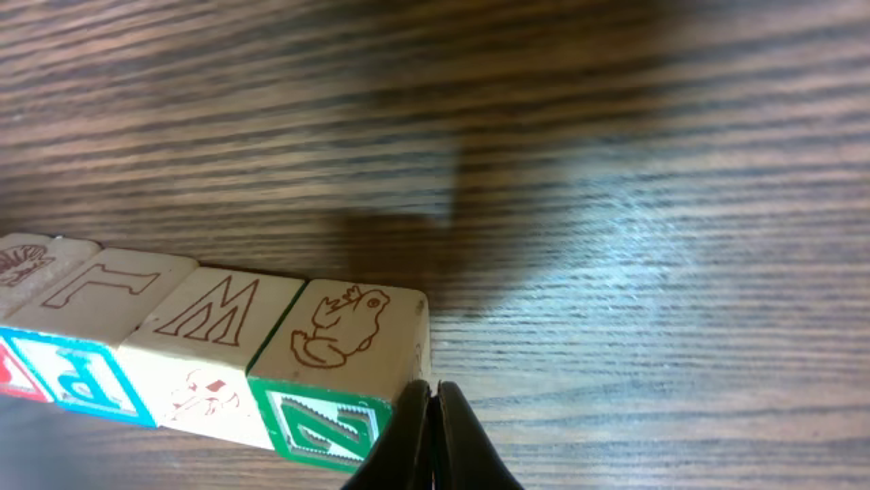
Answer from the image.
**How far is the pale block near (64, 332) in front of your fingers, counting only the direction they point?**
0.2 inches.

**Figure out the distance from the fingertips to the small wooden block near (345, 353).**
0.9 inches.

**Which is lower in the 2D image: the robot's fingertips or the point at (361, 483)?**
The point at (361, 483).

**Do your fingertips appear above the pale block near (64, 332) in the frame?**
No.

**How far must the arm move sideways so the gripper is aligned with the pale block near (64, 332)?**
3.1 inches to the left.

